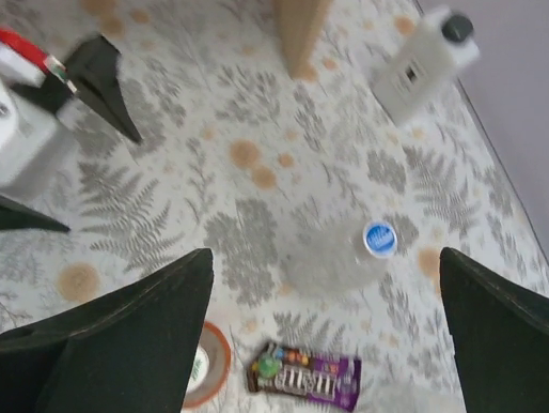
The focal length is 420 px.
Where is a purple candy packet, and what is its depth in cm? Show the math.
Location: (320, 378)
Opposite edges: (251, 364), (359, 386)
Apparent span = √((359 - 251)² + (386 - 364)²) = 110 px
Real span ≈ 12.7 cm
Depth = focal length × real span / apparent span = 420 × 12.7 / 110 = 48.5 cm
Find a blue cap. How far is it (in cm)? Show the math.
Location: (379, 236)
Opposite edges: (380, 222), (380, 257)
Apparent span = 257 - 222 = 35 px
Real span ≈ 2.8 cm
Depth = focal length × real span / apparent span = 420 × 2.8 / 35 = 33.6 cm
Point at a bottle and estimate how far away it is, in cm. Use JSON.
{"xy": [441, 48], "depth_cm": 47.9}
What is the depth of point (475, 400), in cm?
11.3
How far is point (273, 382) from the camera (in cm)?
45.7
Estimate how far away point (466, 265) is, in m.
0.123
